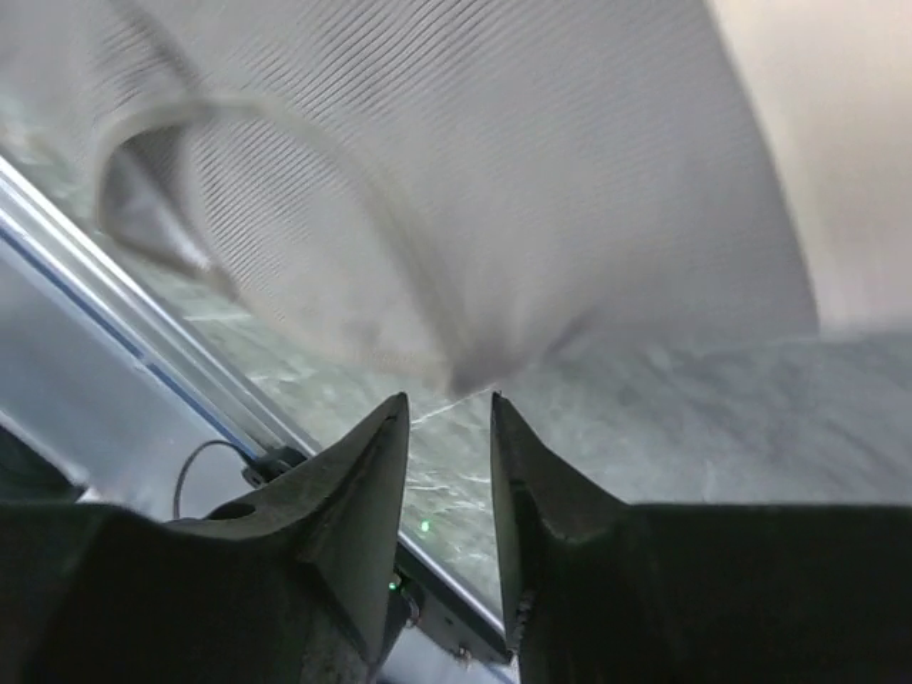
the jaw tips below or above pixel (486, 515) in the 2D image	above
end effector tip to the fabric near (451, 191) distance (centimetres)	5.7
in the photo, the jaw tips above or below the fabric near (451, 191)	below
